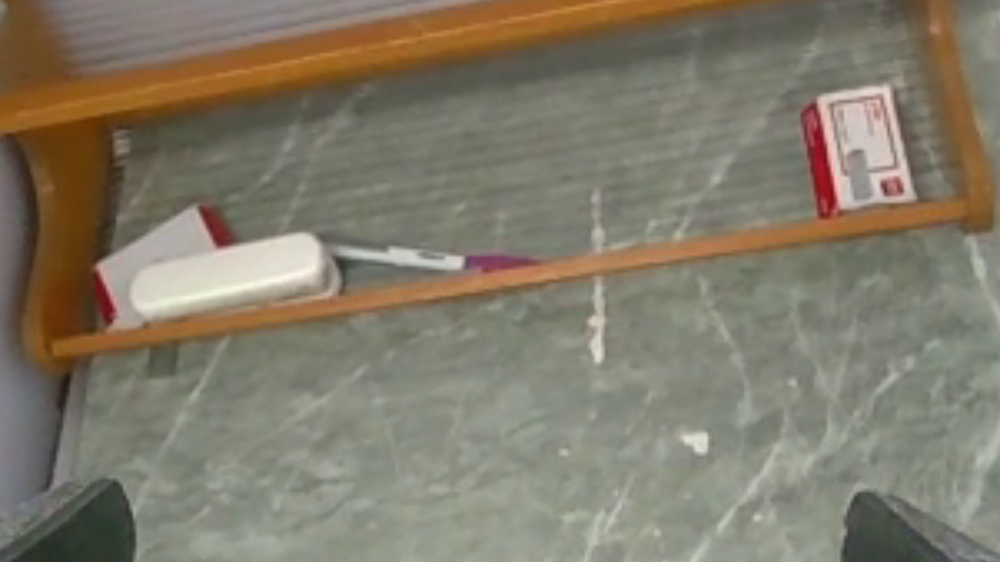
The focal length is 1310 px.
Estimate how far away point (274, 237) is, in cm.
67.5
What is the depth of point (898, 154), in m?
0.636
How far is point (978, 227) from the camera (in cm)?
62.9
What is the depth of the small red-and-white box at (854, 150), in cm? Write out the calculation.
Real size ≈ 4.5 cm
Endpoints: (811, 160), (902, 141)
Size in the image = √((902 − 811)² + (160 − 141)²) = 93 px
Distance = focal length × real size ÷ size in the image = 1310 × 4.5 ÷ 93 = 63.4 cm
